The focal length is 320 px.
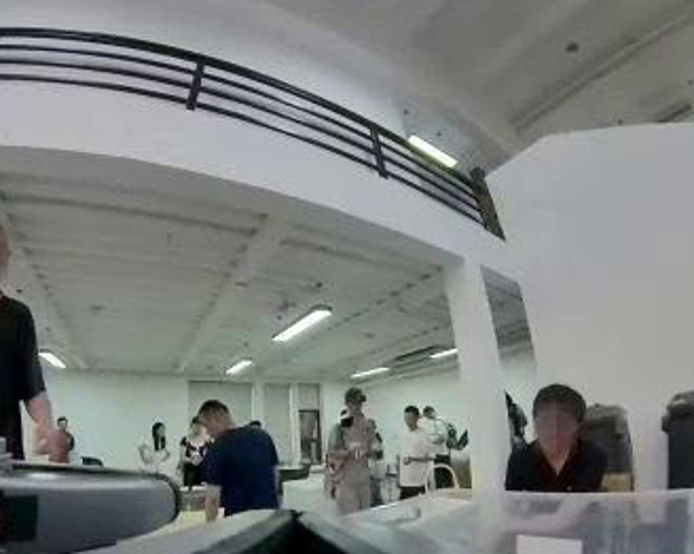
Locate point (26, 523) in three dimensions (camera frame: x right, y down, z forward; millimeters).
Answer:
(-114, 82, 56)

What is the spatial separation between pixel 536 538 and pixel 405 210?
85.25 inches

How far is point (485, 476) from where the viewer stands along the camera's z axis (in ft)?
6.513

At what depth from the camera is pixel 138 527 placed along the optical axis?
0.284 feet

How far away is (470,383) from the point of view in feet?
7.706

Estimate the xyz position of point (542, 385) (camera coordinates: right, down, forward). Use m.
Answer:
(1.837, 0.907, 2.674)

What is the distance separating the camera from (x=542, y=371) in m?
2.721

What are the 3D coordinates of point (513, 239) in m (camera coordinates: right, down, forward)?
(1.758, -0.439, 3.379)

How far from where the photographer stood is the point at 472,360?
240.9cm

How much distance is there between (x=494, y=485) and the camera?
1914 mm

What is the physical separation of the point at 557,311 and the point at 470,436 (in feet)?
4.821

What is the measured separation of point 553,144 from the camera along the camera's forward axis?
320.1 centimetres

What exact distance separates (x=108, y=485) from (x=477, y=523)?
0.894m

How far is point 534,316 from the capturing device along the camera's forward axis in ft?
9.735

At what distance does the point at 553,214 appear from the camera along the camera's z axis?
120.45 inches
